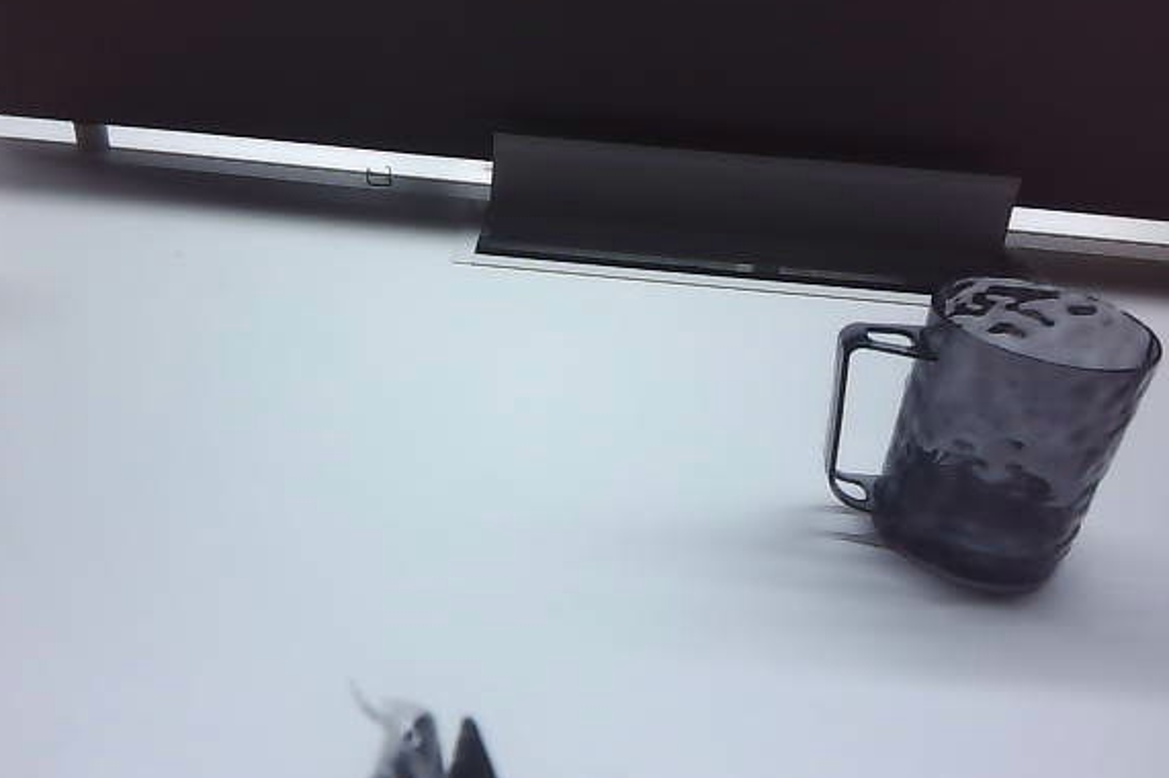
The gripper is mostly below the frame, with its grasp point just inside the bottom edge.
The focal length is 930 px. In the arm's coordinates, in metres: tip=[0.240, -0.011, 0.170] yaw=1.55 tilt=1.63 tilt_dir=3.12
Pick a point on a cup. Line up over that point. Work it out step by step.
Cup: at (998, 430)
Where the gripper would land: below the image
Offset right in the image ≈ 0.174 m
Offset up in the image ≈ 0.221 m
Image right, in the arm's axes = (cos(yaw), sin(yaw)) = (cos(1.55), sin(1.55)) = (0.021, 1.000)
Image up, in the arm's axes = (-sin(yaw), cos(yaw)) = (-1.000, 0.021)
Move = offset right × image right + offset up × image up = 0.174 × (0.021, 1.000) + 0.221 × (-1.000, 0.021) = (-0.217, 0.179) m
New position = tip + move = (0.240, -0.011) + (-0.217, 0.179) = (0.023, 0.168) m
Length of the move = √((-0.217)² + 0.179²) = 0.281 m
Lined up before moving (within 0.02 m)? 0.281 ≥ 0.02, so no
